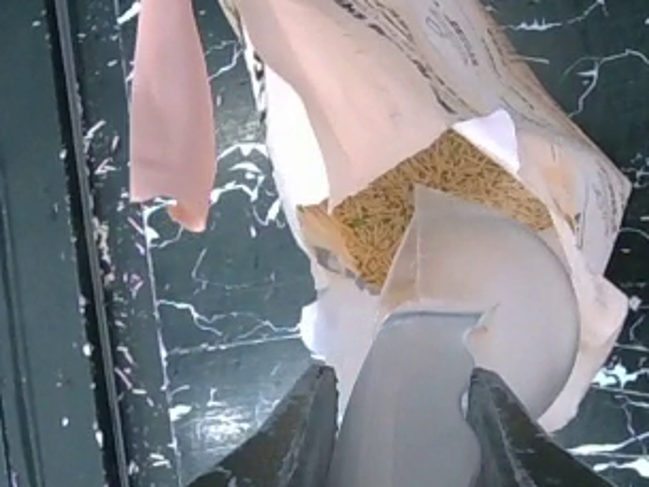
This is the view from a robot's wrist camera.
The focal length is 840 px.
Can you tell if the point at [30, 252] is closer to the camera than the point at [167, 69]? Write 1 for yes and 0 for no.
0
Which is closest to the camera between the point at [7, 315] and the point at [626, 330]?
point at [626, 330]
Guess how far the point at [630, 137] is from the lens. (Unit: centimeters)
40.6
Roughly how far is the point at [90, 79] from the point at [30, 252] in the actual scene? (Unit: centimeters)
10.6
